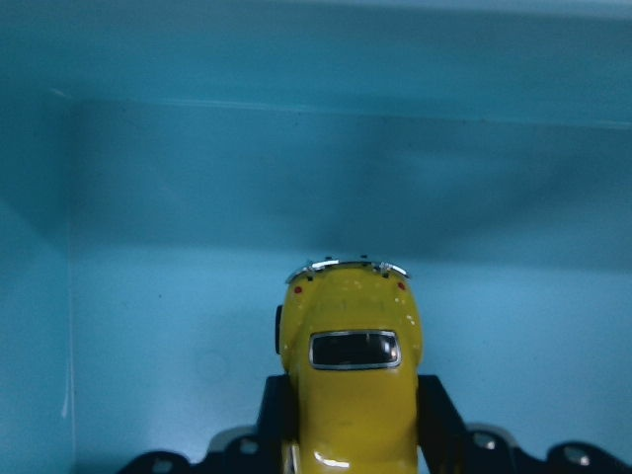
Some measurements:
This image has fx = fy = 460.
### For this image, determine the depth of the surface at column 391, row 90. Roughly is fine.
6 inches

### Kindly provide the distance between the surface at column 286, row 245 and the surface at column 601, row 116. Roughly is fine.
5 inches

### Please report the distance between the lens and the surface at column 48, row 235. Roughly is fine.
7 inches

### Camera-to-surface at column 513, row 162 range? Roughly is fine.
7 inches

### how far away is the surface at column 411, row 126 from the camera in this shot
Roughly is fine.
7 inches

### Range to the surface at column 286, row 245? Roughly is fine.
8 inches

